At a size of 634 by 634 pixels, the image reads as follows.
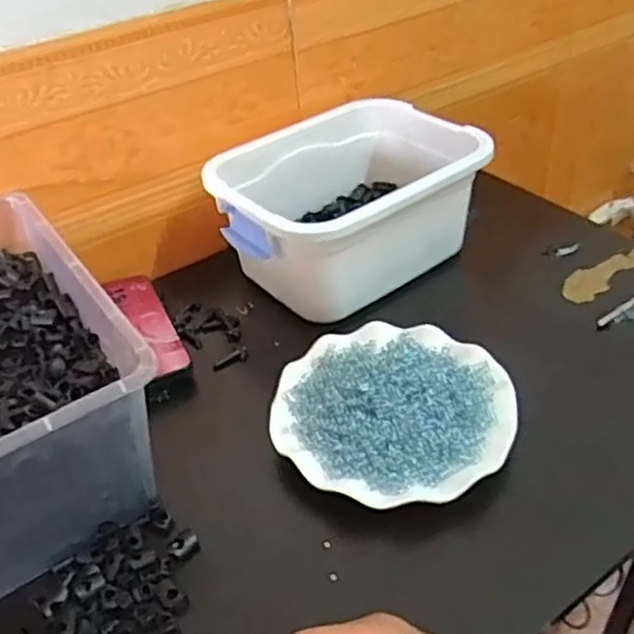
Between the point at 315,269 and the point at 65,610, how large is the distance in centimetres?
32.3

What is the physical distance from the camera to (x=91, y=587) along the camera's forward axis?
17.23 inches

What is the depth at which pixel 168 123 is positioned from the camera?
647mm

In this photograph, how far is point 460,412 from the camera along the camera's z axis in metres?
0.507

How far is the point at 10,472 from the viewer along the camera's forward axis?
0.396 metres

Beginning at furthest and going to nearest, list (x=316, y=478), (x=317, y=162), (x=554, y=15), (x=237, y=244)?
(x=554, y=15) → (x=317, y=162) → (x=237, y=244) → (x=316, y=478)

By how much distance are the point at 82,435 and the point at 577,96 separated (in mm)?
832

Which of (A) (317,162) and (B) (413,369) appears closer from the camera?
(B) (413,369)

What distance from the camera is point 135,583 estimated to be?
1.450 feet

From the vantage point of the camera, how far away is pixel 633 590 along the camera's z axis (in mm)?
886

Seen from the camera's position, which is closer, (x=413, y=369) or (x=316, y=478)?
(x=316, y=478)

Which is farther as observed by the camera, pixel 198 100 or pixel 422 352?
pixel 198 100

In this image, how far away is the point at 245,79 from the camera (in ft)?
2.201

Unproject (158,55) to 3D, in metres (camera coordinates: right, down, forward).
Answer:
(-0.142, -0.234, 0.605)

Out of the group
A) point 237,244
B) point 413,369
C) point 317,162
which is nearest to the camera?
point 413,369

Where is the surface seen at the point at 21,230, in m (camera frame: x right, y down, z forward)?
(-0.256, -0.075, 0.585)

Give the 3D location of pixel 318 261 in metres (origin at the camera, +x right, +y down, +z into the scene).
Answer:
(0.001, -0.048, 0.585)

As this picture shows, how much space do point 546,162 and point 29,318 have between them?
770mm

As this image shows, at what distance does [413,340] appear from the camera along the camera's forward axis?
0.570 m

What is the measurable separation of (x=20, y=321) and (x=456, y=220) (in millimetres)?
405

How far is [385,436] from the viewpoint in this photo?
0.493 meters

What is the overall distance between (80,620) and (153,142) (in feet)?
1.388

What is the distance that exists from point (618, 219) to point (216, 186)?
2.525 ft
